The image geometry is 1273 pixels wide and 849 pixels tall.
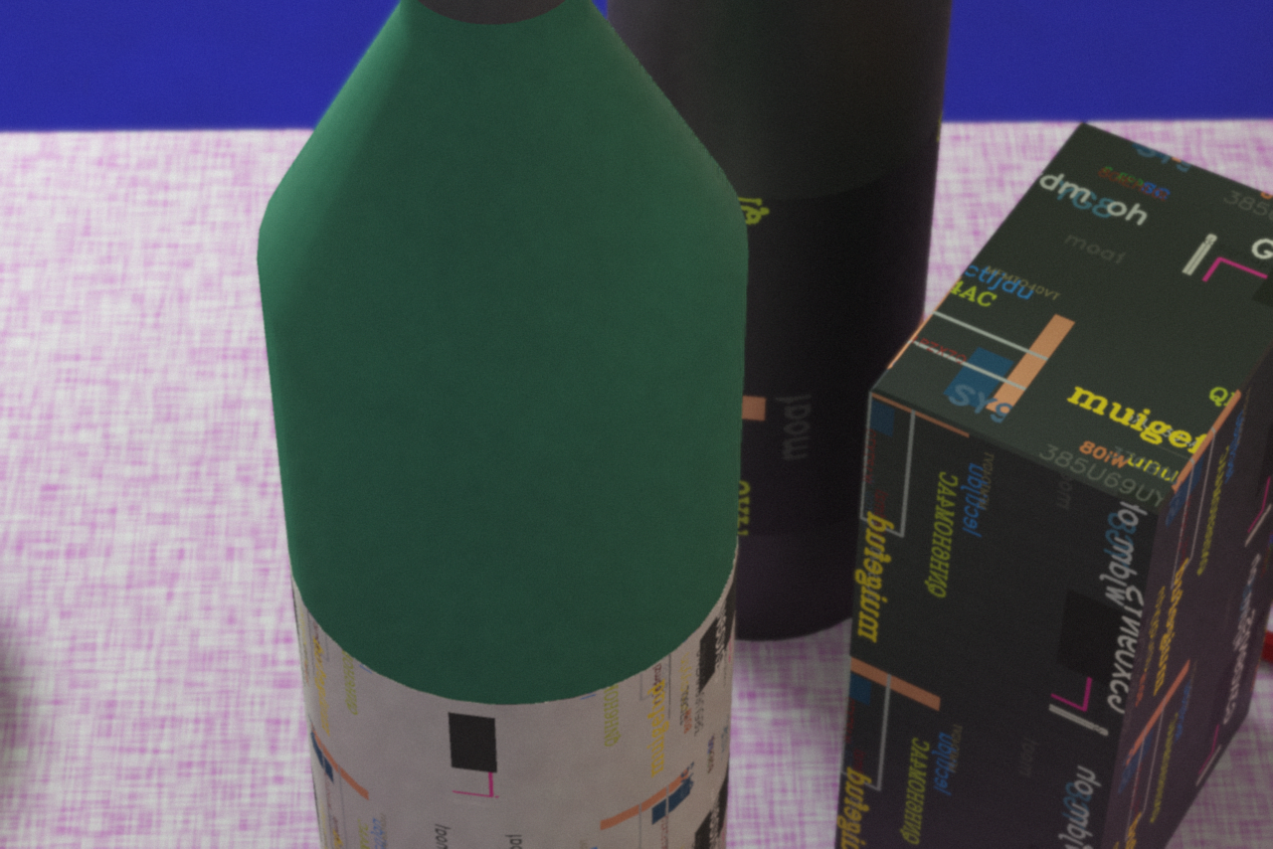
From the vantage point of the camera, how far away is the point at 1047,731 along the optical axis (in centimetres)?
71.2

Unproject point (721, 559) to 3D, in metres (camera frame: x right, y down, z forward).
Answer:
(0.016, 0.026, 0.639)

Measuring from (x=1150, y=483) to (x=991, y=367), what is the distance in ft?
0.14

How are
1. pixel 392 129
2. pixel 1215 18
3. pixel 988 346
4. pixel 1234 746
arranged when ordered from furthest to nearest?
pixel 1215 18 → pixel 1234 746 → pixel 988 346 → pixel 392 129

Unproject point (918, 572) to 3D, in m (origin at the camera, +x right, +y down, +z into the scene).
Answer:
(0.059, 0.031, 0.701)

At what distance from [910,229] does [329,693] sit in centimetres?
18.7

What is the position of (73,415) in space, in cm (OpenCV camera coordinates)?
(-14.9, -0.3, 89.3)

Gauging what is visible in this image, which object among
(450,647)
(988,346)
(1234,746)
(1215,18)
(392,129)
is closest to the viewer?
(392,129)

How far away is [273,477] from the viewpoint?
0.88 meters

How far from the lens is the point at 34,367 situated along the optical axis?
35.65 inches

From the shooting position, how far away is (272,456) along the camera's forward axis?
2.897 ft

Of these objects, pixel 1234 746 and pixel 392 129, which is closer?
pixel 392 129

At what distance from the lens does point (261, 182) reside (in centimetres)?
95.6

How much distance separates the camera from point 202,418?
2.929 ft

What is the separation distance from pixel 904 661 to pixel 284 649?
0.18 m

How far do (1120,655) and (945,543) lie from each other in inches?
1.66

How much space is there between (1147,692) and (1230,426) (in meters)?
0.07

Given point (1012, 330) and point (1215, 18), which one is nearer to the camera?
point (1012, 330)

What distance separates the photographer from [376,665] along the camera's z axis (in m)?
0.63

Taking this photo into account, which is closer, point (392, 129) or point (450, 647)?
point (392, 129)

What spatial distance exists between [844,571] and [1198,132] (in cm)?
21.7

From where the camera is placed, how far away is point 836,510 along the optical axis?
0.81 m

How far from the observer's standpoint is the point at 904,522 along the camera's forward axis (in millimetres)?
693
